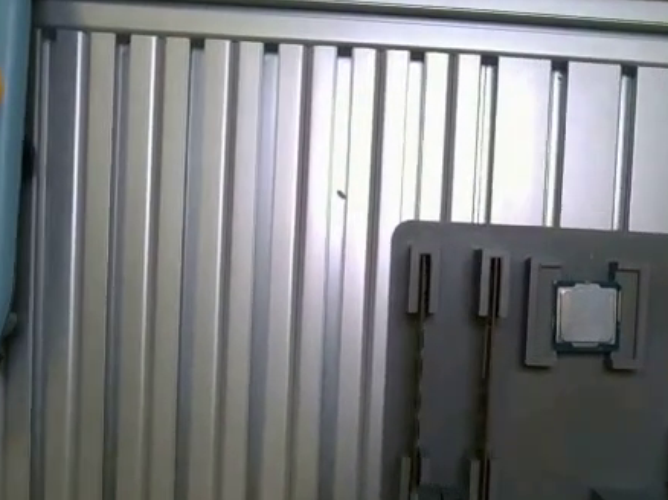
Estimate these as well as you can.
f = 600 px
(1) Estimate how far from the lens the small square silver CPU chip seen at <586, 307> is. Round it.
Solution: 32 centimetres.
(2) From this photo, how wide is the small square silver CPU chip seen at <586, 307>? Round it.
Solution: 3 centimetres.
